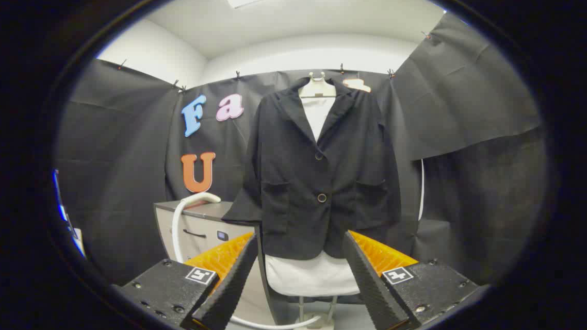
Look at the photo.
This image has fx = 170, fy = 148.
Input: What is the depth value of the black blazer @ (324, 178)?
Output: ~42.0cm
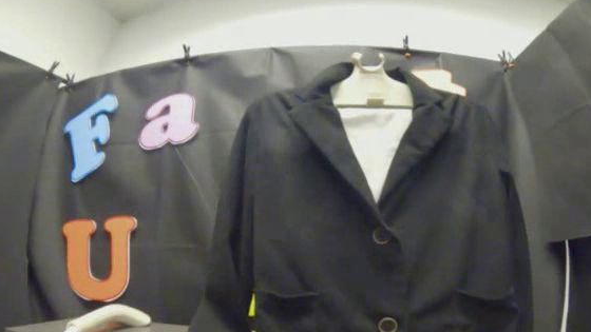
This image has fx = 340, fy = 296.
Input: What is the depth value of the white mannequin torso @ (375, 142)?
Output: ~49.7cm
